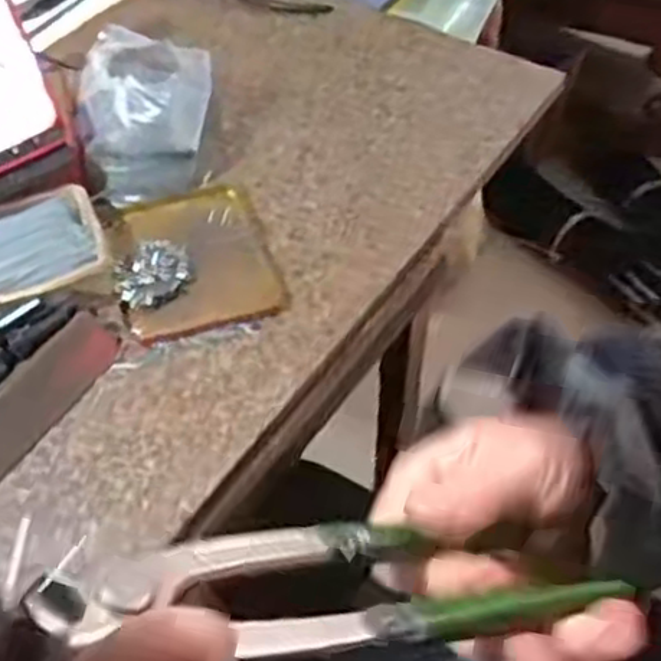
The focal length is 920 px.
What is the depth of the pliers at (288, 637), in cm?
25.1
